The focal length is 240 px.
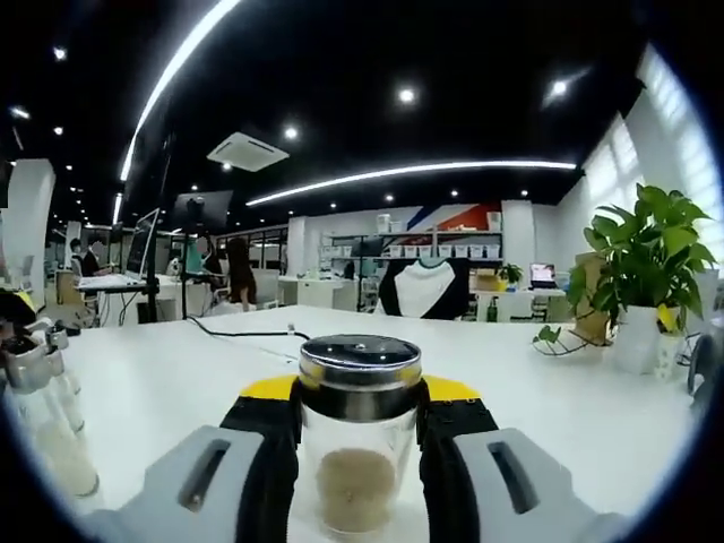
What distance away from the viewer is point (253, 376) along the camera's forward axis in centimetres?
33.8

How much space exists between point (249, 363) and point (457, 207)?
5.161 meters

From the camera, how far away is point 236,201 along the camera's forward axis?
16.027 ft

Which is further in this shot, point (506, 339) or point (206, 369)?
point (506, 339)

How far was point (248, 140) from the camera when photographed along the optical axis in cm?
241.5

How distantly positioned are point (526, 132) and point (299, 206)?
4.943m

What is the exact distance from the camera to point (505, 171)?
3.590 metres

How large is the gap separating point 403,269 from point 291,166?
3.514 metres

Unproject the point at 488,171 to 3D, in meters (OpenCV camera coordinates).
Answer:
(2.430, -1.883, 3.754)

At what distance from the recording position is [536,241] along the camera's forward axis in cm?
372.8

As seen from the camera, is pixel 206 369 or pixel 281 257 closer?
pixel 206 369

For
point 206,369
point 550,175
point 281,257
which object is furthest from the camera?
point 281,257

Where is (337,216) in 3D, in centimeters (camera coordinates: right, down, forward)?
(-52.0, -130.3, 560.6)

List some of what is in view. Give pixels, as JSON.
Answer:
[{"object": "potted plant", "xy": [644, 283]}, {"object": "glass seasoning bottle", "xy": [360, 448]}, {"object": "white table", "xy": [160, 385]}]

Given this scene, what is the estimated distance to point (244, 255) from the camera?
6.942 feet

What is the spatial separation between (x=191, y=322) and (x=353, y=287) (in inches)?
146.52

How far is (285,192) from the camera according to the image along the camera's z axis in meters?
4.601

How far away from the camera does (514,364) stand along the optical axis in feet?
1.235
